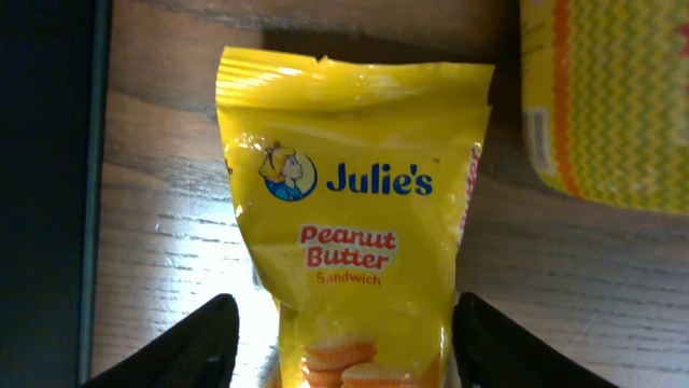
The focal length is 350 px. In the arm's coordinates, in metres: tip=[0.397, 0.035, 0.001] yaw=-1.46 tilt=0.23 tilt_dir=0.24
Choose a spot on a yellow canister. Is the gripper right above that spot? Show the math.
Yellow canister: at (606, 47)
Spot straight below the gripper: (340, 320)
Error right in the picture ~ 0.040 m
Error up in the picture ~ 0.064 m
Picture right, in the arm's axes = (cos(yaw), sin(yaw)) = (cos(-1.46), sin(-1.46)) = (0.111, -0.994)
Picture up, in the arm's axes = (-sin(yaw), cos(yaw)) = (0.994, 0.111)
Move = error right * picture right + error up * picture up = 0.040 * (0.111, -0.994) + 0.064 * (0.994, 0.111) = (0.068, -0.033) m
Goal = tip + move = (0.397, 0.035) + (0.068, -0.033) = (0.465, 0.002) m
Length of the move = sqrt(0.068**2 + (-0.033)**2) = 0.076 m
Lined up (within 0.02 m)? 0.076 >= 0.02, so no
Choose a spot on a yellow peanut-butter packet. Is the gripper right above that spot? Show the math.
Yellow peanut-butter packet: at (352, 138)
Spot straight below the gripper: (340, 320)
Error right in the picture ~ 0.003 m
Error up in the picture ~ 0.049 m
Picture right, in the arm's axes = (cos(yaw), sin(yaw)) = (cos(-1.46), sin(-1.46)) = (0.111, -0.994)
Picture up, in the arm's axes = (-sin(yaw), cos(yaw)) = (0.994, 0.111)
Move = error right * picture right + error up * picture up = 0.003 * (0.111, -0.994) + 0.049 * (0.994, 0.111) = (0.049, 0.002) m
Goal = tip + move = (0.397, 0.035) + (0.049, 0.002) = (0.446, 0.037) m
Length of the move = sqrt(0.049**2 + 0.002**2) = 0.049 m
Lined up (within 0.02 m)? 0.049 >= 0.02, so no
